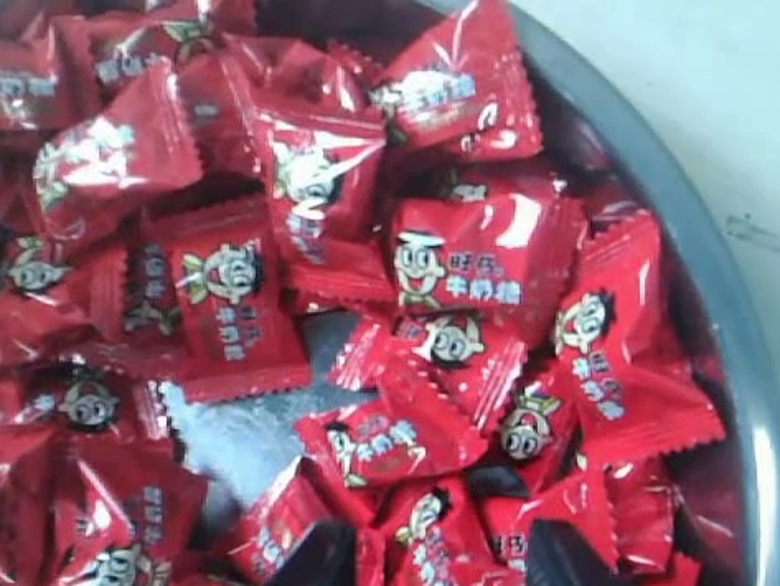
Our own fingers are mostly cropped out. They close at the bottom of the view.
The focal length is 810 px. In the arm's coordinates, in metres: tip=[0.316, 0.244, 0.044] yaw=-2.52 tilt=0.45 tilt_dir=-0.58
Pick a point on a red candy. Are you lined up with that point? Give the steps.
Red candy: pixel (98, 172)
Where the gripper would land: (472, 539)
Error right in the picture ≈ -0.072 m
Error up in the picture ≈ 0.069 m
Picture right, in the arm's axes = (cos(yaw), sin(yaw)) = (cos(-2.52), sin(-2.52)) = (-0.813, -0.582)
Picture up, in the arm's axes = (-sin(yaw), cos(yaw)) = (0.582, -0.813)
Move = error right × picture right + error up × picture up = -0.072 × (-0.813, -0.582) + 0.069 × (0.582, -0.813) = (0.099, -0.014) m
Target = tip + move = (0.316, 0.244) + (0.099, -0.014) = (0.415, 0.230) m
Distance to move = √(0.099² + (-0.014)²) = 0.100 m
Lined up (within 0.02 m)? 0.100 ≥ 0.02, so no
